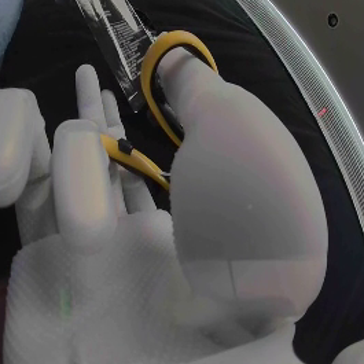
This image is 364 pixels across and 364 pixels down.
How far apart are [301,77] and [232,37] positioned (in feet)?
2.020

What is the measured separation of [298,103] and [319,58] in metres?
0.319

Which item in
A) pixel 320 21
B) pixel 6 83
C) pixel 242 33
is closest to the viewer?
pixel 6 83

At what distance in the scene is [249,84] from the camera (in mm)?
1049

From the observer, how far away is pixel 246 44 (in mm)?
1193

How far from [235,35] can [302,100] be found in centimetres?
68.0

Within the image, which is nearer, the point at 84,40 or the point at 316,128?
the point at 84,40

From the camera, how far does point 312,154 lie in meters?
1.086

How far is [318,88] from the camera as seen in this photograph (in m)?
1.117

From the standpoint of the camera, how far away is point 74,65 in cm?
66.5

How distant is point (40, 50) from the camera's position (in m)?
0.623

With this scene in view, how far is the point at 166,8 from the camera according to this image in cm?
100.7

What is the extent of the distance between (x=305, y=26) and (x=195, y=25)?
2.829 feet

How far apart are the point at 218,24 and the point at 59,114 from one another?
1213 mm

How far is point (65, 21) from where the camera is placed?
710 mm

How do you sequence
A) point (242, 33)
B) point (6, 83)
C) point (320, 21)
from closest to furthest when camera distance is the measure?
point (6, 83) < point (320, 21) < point (242, 33)

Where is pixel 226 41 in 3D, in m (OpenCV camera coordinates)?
(0.325, -0.759, 1.107)

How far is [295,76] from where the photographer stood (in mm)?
1233

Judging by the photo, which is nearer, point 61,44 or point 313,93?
point 61,44

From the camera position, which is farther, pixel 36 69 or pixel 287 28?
pixel 287 28

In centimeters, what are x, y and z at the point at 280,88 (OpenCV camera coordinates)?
(73.6, -50.3, 117.4)

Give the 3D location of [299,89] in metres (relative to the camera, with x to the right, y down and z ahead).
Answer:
(0.963, -0.528, 1.241)

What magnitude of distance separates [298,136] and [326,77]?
44.8 cm
